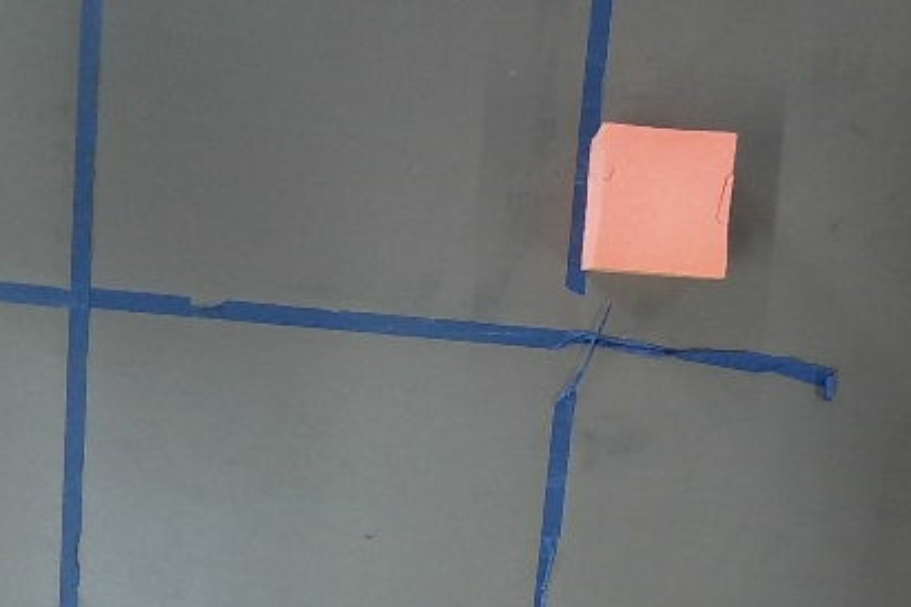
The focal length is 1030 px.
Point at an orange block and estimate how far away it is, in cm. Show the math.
Pixel: (659, 182)
Edges: (652, 273), (665, 130)
Apparent size = sqrt((665 - 652)**2 + (273 - 130)**2) = 144 px
True size ~ 6.1 cm
Depth = focal length * true size / apparent size = 1030 * 6.1 / 144 = 43.6 cm
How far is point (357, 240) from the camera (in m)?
0.498
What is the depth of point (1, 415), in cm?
50.9
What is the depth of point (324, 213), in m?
0.496
